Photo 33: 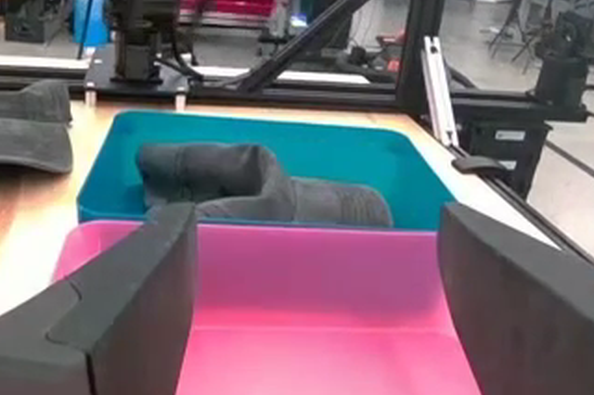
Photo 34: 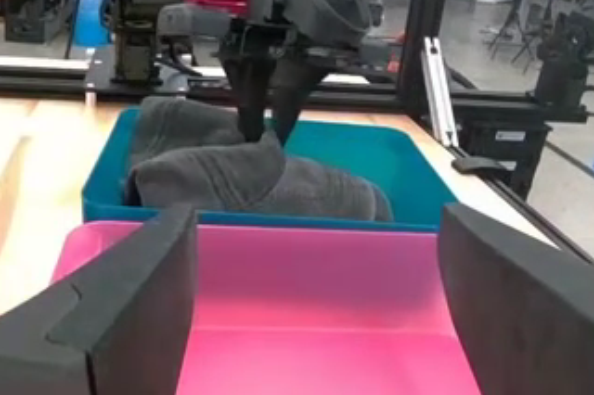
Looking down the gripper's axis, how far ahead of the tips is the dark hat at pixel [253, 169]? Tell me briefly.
Still 26.2 cm.
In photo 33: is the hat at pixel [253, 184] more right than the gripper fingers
no
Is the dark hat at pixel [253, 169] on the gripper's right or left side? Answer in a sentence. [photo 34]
It's left for the dark hat at pixel [253, 169].
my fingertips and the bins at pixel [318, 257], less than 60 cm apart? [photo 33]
yes
